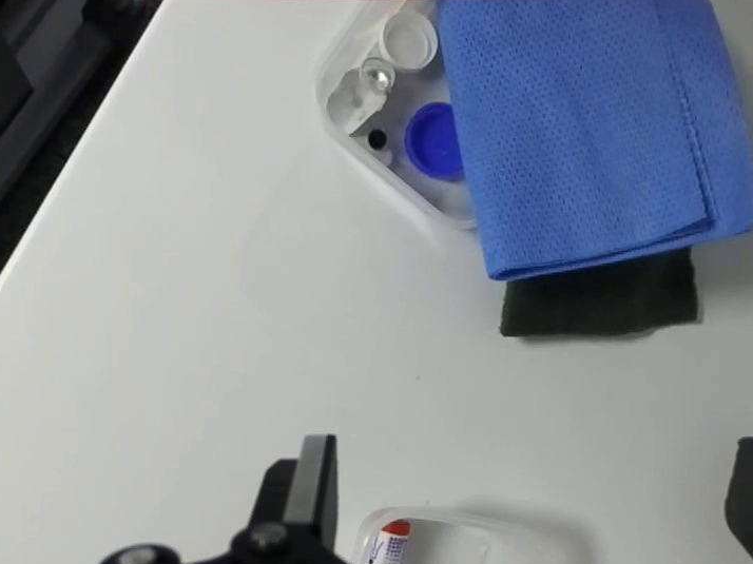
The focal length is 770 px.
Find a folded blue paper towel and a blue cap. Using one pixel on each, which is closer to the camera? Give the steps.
Folded blue paper towel: at (598, 134), depth ≈ 36.7 cm
Blue cap: at (432, 142), depth ≈ 41.3 cm
Depths: 36.7 < 41.3
Closer: folded blue paper towel
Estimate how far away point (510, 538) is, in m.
0.451
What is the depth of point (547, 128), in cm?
37.1
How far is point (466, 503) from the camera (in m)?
0.441
